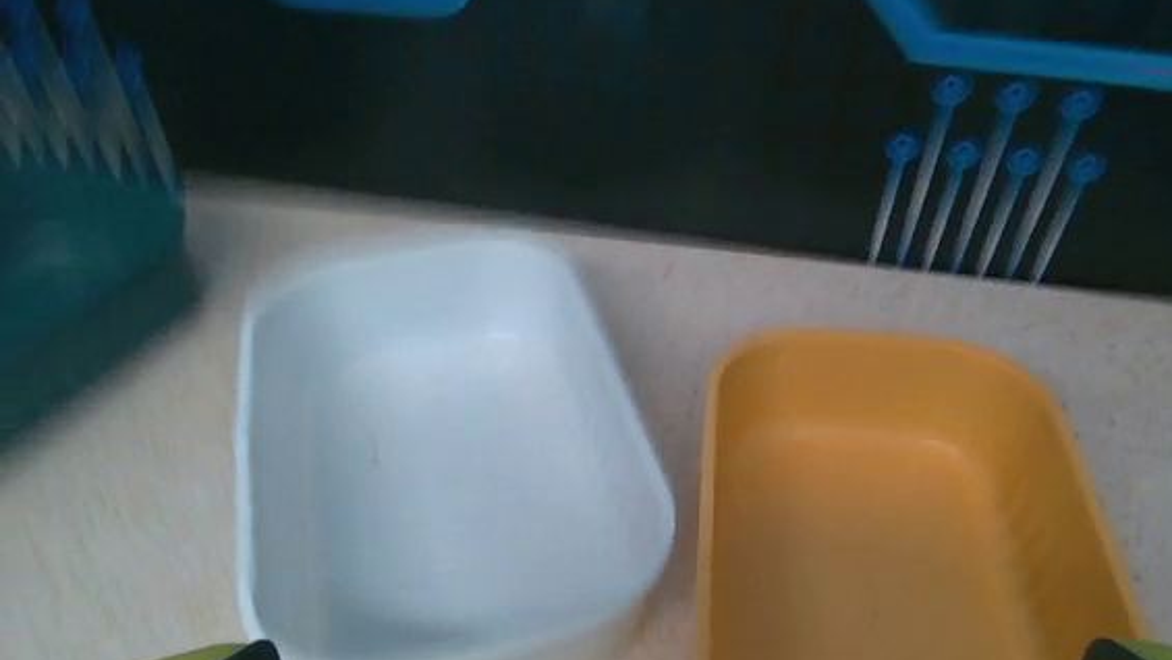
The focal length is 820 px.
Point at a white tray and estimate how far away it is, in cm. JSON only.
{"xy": [453, 488], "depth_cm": 39.7}
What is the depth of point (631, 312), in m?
0.50
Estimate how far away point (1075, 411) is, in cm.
45.8
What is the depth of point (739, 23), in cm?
45.9
